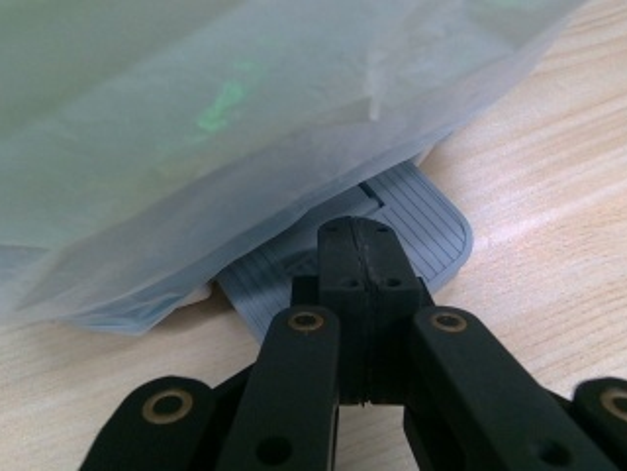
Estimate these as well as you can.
Q1. Range to the spot at pixel 398,295, in m?
A1. The spot at pixel 398,295 sits about 0.075 m away.

Q2. What's the distance from my viewpoint to the grey ribbed pedal near 422,222, in m?
A2. Maybe 0.120 m.

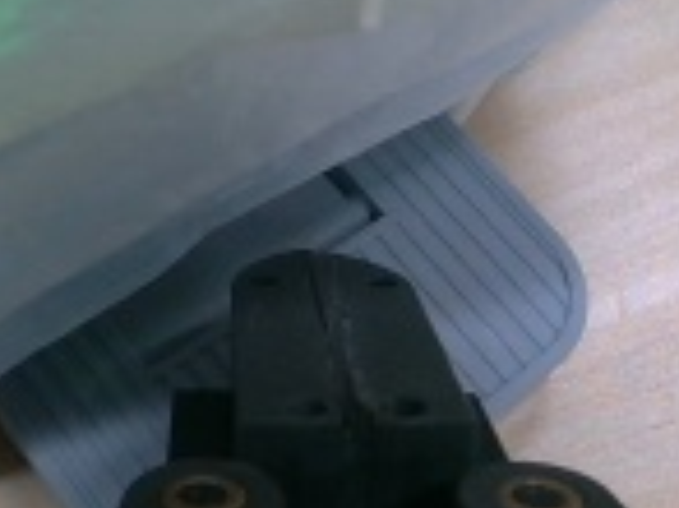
Q3. Range to the spot at pixel 16,477, in m?
A3. The spot at pixel 16,477 sits about 0.117 m away.

Q4. What's the distance from my viewpoint to the spot at pixel 519,113, in m?
A4. Maybe 0.154 m.

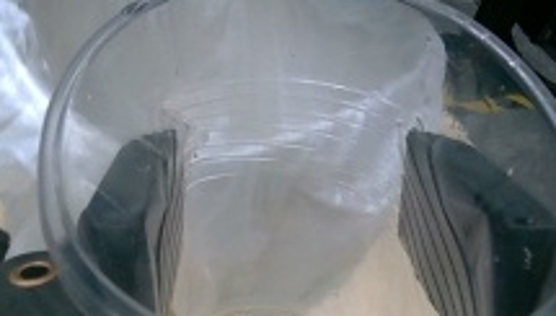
Q5. Range to the spot at pixel 500,14, in m?
A5. The spot at pixel 500,14 sits about 1.602 m away.

Q6. What's the distance from my viewpoint to the spot at pixel 50,296, in m?
A6. Maybe 0.067 m.

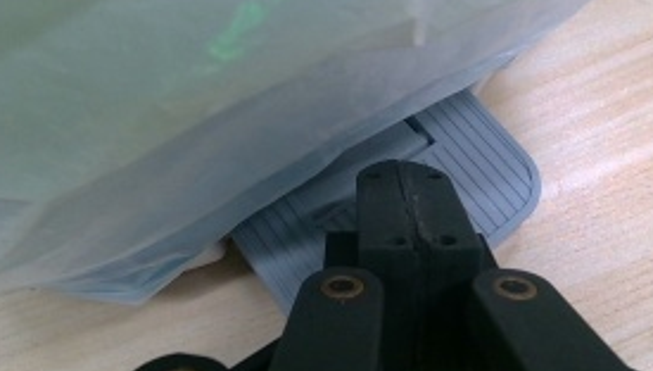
Q7. Range to the bag near 150,51, in m?
A7. The bag near 150,51 sits about 0.042 m away.

Q8. What's the distance from my viewpoint to the spot at pixel 533,174, in m?
A8. Maybe 0.118 m.

